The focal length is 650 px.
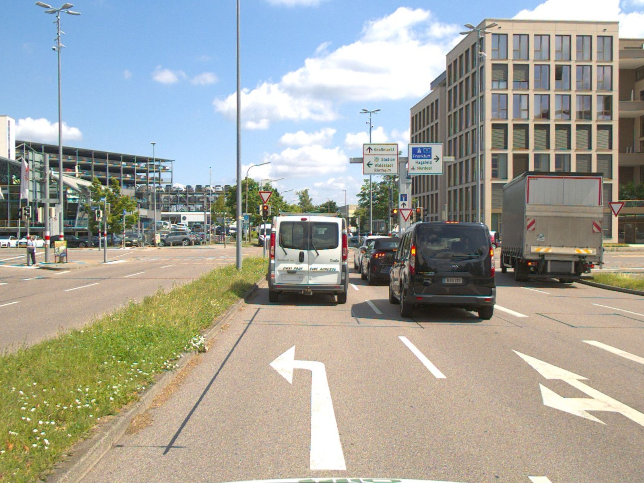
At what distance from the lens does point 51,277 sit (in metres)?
25.5

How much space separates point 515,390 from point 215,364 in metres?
3.45

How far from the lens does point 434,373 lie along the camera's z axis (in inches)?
298

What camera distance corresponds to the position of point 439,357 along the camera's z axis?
8475 millimetres

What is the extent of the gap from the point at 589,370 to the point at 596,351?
1.60m

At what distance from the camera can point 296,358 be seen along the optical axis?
8.34 m

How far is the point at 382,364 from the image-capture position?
26.4 feet

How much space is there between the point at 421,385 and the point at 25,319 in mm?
8530

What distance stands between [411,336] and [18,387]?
6.14 metres

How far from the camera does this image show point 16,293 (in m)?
18.2

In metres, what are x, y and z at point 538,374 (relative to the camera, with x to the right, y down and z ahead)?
(2.49, 1.46, 7.51)

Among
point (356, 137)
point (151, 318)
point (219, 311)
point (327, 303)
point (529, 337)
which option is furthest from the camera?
point (356, 137)

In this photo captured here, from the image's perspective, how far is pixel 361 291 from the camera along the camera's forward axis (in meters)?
18.9

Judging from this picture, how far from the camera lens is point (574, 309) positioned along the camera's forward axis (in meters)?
14.7

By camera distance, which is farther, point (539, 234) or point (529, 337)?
point (539, 234)

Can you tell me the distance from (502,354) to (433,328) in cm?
263

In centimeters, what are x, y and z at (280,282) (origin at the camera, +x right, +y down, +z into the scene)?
(-94, 89, 1470)

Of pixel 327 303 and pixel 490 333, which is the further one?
pixel 327 303

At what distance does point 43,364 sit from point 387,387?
3562mm

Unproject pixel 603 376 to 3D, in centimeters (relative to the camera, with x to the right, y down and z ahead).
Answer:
(322, 147, 748)

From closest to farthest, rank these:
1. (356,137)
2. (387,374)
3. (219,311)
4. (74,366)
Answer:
(74,366) → (387,374) → (219,311) → (356,137)

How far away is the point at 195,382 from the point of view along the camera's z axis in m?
6.77
